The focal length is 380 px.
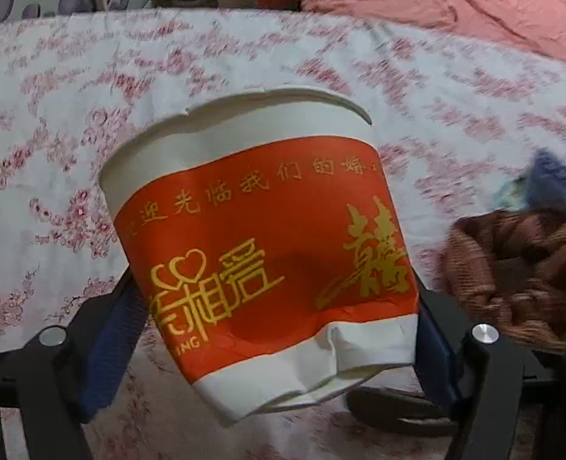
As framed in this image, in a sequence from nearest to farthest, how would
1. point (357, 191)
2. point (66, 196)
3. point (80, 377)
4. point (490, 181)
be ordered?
point (80, 377) → point (357, 191) → point (66, 196) → point (490, 181)

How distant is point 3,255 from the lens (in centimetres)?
17.3

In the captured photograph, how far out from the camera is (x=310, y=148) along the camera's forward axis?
87mm

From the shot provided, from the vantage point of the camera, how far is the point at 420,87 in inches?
10.84

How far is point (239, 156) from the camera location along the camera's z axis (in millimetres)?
86

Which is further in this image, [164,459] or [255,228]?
[164,459]

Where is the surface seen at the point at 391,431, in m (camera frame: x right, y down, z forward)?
(0.046, 0.089, 0.142)

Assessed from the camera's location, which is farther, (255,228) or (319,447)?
(319,447)

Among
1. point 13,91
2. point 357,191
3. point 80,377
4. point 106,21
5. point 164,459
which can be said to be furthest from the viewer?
point 106,21

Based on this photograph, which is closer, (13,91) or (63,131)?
(63,131)

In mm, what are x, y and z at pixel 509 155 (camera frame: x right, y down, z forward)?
(169, -49, 239)

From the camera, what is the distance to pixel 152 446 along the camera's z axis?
5.26 inches

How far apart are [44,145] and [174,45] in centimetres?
14.8

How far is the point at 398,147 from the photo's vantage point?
23.6 centimetres

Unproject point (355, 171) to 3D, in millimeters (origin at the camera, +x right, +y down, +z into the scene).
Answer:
(18, -14, 90)

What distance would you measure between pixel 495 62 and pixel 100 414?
428mm

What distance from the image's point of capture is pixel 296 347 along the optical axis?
0.081 m

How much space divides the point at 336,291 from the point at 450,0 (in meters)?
1.337

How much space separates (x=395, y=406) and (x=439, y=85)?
0.254 m

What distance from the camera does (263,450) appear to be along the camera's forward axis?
13.7 cm

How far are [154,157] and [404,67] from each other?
273 mm

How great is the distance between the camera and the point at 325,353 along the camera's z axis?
0.258ft

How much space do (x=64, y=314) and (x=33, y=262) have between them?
0.039m
